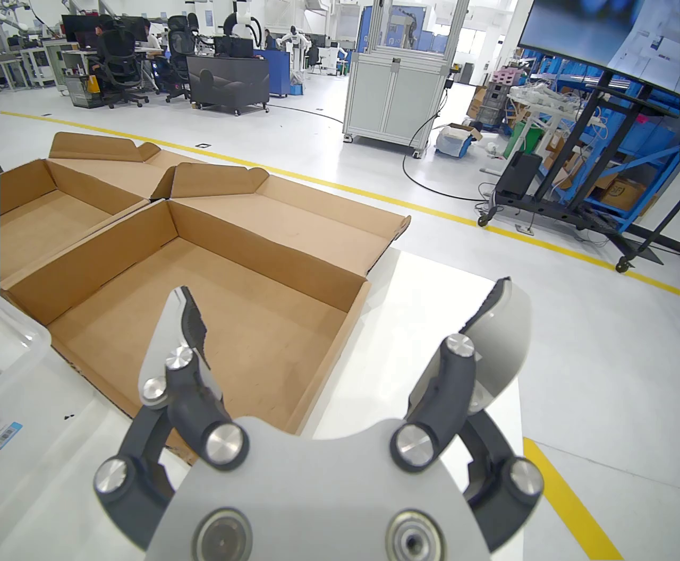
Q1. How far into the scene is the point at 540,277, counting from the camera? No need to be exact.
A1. Somewhere near 1.31m.

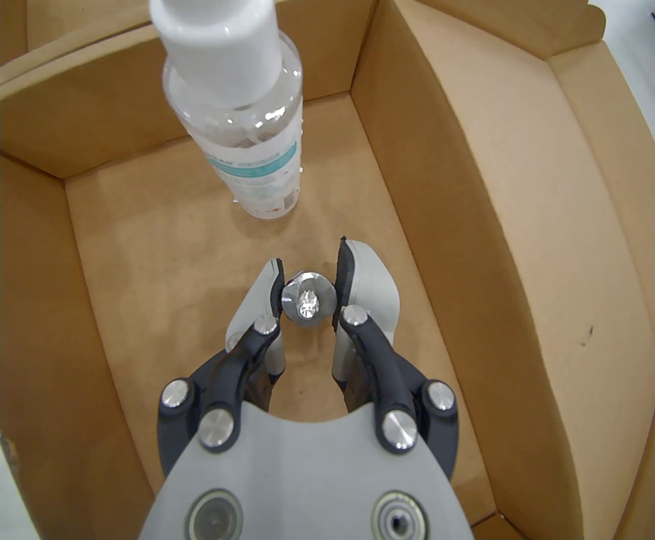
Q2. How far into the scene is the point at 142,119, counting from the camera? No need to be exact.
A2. Somewhere near 0.14m.

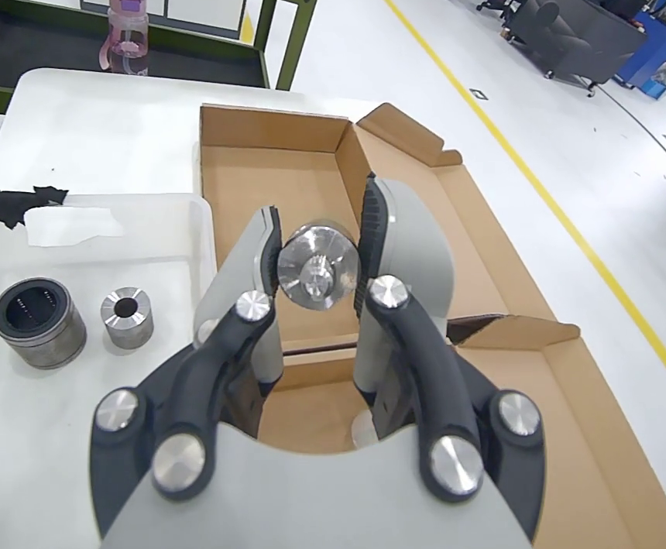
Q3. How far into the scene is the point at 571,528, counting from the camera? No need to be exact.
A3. Somewhere near 0.36m.

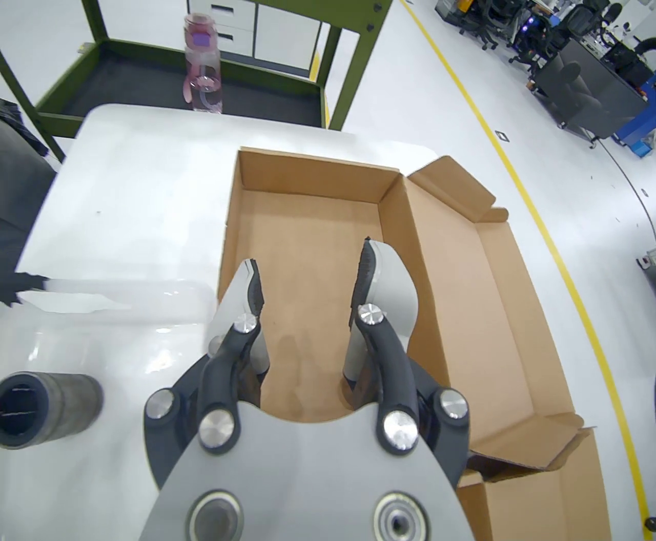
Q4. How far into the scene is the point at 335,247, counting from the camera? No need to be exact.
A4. Somewhere near 0.34m.

